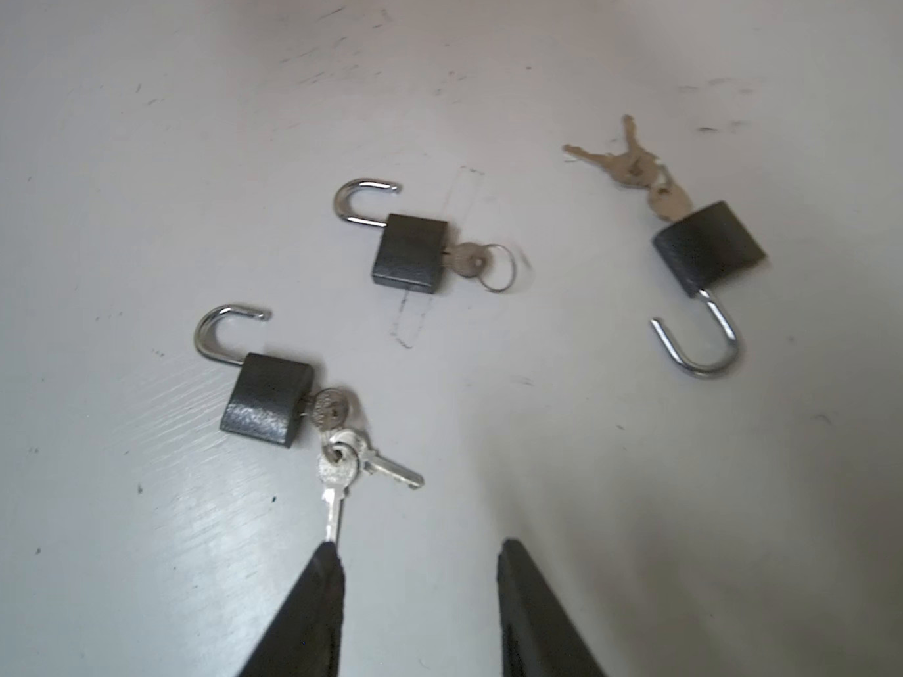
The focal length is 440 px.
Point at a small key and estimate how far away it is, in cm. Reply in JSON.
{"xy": [349, 438], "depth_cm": 17.9}
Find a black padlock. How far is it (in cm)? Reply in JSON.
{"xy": [415, 254], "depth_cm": 19.2}
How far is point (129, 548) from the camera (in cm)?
17.4
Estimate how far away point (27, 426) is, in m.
0.196
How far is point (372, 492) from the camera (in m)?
0.172
